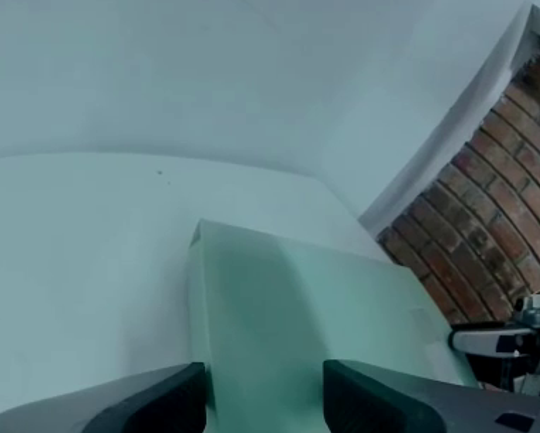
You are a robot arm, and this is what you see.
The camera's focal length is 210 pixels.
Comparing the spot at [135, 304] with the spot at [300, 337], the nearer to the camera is the spot at [300, 337].
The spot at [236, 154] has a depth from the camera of 34.0 cm.
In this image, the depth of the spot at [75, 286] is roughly 10.6 cm.
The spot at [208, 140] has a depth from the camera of 29.6 cm.
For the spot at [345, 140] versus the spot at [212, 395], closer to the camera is the spot at [212, 395].
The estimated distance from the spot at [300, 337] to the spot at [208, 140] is 28.2 cm.
